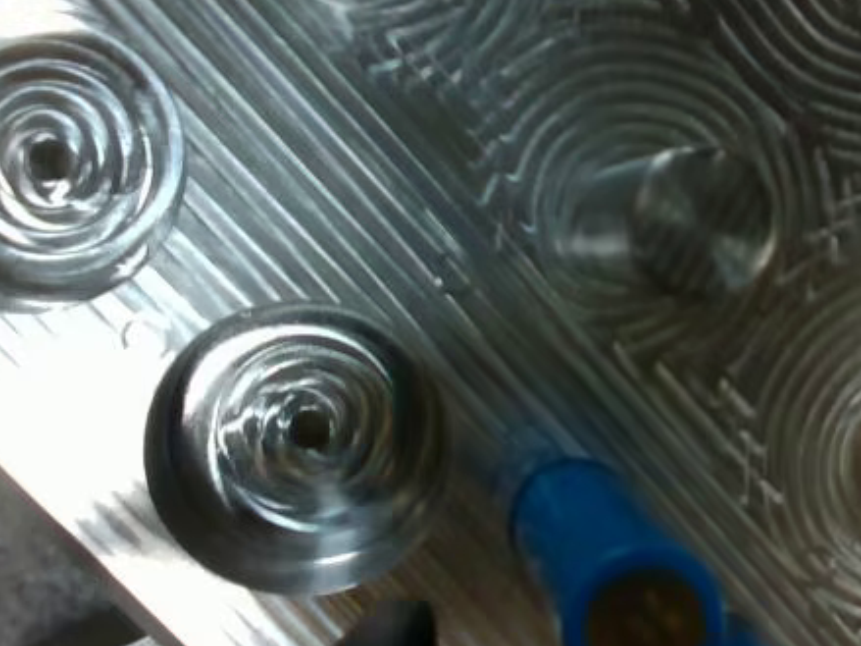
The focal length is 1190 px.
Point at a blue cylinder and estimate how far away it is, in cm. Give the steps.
Location: (640, 607)
Endpoints: (556, 606), (684, 550)
Size in the image = √((684 - 556)² + (606 - 550)²) = 140 px
True size ≈ 1.6 cm
Depth = focal length · true size / size in the image = 1190 · 1.6 / 140 = 13.6 cm
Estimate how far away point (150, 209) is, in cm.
15.8
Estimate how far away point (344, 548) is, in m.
0.17
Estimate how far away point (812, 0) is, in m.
0.17
